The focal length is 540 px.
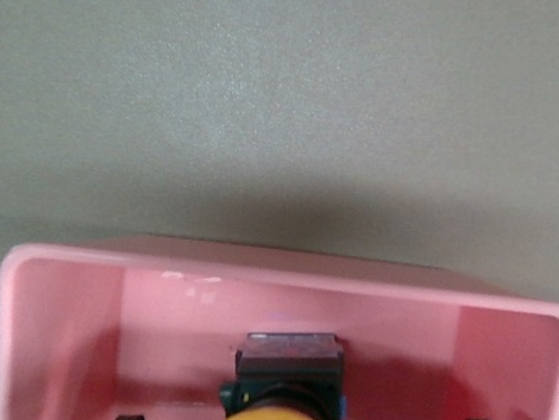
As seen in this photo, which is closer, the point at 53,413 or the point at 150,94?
the point at 53,413

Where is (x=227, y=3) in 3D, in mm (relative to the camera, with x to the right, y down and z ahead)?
(-17, -70, 191)

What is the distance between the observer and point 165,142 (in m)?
0.196

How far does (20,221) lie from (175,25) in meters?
0.087

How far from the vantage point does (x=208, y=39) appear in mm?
193

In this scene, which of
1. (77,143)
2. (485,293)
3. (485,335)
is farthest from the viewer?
(77,143)

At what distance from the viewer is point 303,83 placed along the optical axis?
0.634ft

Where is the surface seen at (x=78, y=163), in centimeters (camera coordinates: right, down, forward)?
(-6.9, -1.6, 19.8)

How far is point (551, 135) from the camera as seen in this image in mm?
193

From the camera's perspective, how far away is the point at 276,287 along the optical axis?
19.9cm

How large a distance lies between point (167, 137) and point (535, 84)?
135mm

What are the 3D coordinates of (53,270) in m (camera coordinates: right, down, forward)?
(-0.059, 0.016, 0.149)

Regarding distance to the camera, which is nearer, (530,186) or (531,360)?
(531,360)

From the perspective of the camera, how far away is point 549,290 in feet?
0.652

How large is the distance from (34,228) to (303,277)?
0.113 meters

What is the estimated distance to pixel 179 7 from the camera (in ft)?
0.630

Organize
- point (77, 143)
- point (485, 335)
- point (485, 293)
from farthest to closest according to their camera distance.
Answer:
1. point (77, 143)
2. point (485, 335)
3. point (485, 293)

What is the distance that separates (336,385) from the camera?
0.532ft

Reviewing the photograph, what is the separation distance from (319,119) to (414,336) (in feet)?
0.289

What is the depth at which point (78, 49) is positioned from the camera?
0.637 feet

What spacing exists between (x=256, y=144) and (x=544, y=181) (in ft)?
0.355

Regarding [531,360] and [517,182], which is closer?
[531,360]

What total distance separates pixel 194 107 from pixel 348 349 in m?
0.104
